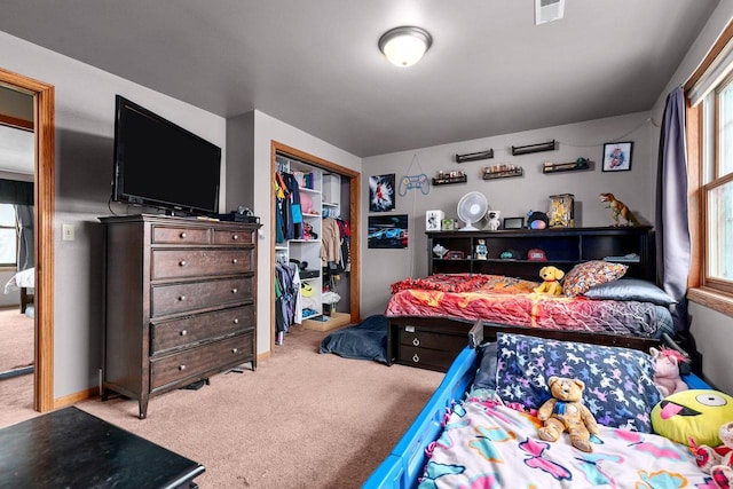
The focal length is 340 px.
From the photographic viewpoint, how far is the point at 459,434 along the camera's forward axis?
1.18 metres

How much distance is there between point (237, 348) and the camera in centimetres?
276

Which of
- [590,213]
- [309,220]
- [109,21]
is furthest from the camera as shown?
[309,220]

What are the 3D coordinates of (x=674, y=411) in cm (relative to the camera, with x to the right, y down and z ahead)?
(114, 62, 124)

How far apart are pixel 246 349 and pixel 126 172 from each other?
1.61 m

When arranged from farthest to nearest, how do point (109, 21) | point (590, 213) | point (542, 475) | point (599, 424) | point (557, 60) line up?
point (590, 213) → point (557, 60) → point (109, 21) → point (599, 424) → point (542, 475)

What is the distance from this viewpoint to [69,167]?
2.35m

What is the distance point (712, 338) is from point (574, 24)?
6.26ft

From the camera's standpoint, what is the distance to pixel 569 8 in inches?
72.4

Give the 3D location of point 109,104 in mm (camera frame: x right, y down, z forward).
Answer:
(-1939, -1054, 2531)

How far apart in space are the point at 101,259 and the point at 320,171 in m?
2.75

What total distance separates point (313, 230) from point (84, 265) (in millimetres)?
2544

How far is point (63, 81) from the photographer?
230 cm

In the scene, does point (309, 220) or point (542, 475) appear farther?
point (309, 220)

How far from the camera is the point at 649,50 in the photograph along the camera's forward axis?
2217 millimetres

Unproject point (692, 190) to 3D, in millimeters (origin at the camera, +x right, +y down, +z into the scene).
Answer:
(2121, -350, 2186)

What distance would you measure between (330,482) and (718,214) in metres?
2.67

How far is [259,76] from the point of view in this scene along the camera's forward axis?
2.55 m

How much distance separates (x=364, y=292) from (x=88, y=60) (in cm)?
369

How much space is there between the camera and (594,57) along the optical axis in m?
2.31

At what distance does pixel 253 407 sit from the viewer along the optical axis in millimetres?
2273

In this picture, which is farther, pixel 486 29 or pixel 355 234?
pixel 355 234

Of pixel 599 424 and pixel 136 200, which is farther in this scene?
pixel 136 200
